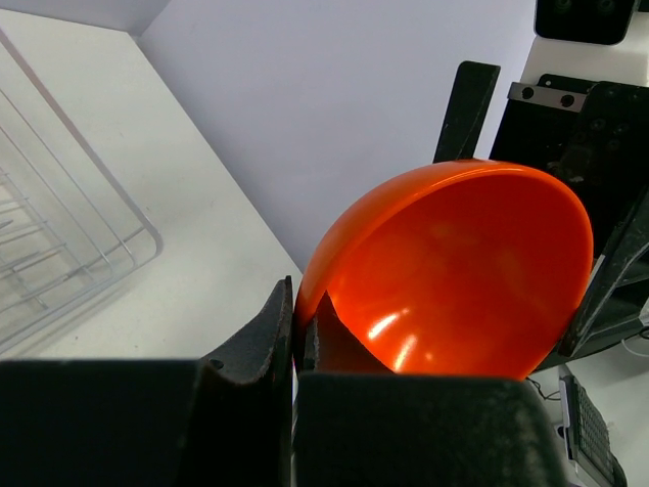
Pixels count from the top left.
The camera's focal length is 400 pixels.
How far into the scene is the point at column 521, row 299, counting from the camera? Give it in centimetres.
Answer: about 17.0 centimetres
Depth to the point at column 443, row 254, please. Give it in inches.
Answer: about 6.8 inches
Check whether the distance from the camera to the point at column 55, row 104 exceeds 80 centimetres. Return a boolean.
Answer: false
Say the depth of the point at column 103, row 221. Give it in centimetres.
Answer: about 50.4 centimetres
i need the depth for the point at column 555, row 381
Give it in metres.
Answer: about 0.886 metres
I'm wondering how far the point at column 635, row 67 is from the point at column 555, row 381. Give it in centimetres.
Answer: about 87.7 centimetres
